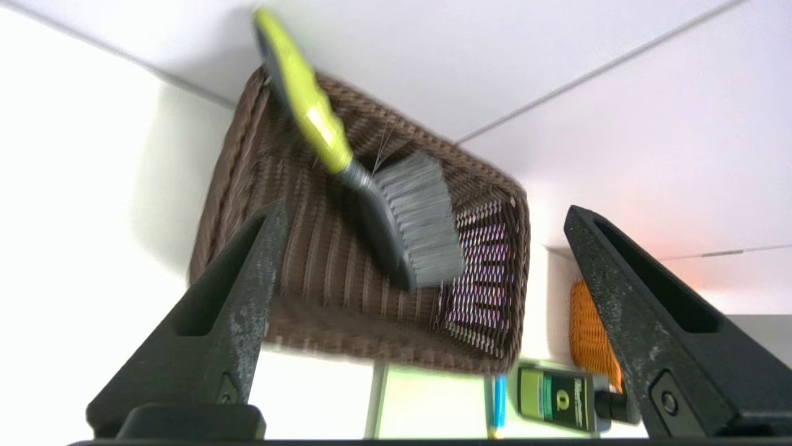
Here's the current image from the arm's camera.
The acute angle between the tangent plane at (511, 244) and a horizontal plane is 78°.
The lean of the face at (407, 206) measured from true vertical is 59°.
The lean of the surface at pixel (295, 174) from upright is 86°.
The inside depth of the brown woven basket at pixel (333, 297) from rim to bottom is 0.100 m.
